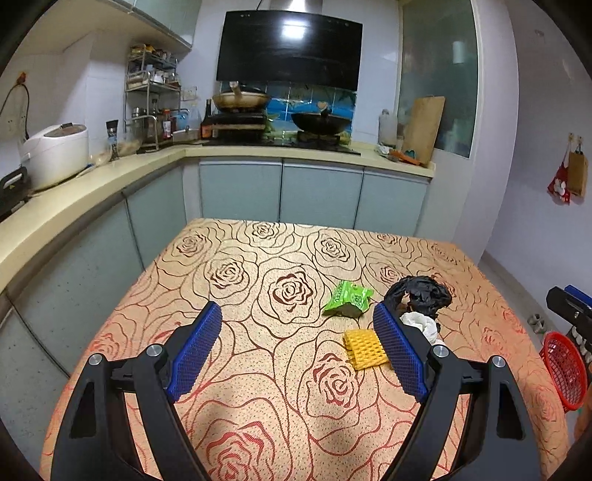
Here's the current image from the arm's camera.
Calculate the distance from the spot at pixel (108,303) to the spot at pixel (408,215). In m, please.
1.278
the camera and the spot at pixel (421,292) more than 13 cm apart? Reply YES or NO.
YES
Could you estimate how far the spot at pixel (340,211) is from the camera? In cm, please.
104.1
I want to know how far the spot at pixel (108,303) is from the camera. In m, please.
0.410
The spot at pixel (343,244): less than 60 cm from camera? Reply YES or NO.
YES
